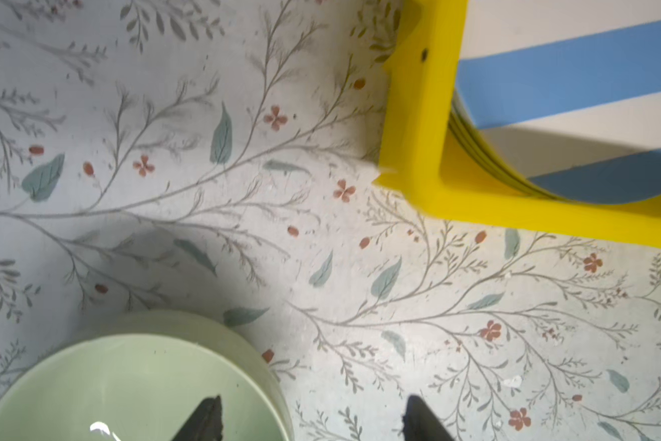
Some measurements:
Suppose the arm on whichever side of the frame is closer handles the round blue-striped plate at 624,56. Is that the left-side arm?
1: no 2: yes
1: no
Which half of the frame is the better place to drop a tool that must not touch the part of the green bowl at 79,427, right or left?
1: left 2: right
2: right
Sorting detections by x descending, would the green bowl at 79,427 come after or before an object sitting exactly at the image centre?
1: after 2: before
1: after
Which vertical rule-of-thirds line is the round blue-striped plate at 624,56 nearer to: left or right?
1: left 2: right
2: right
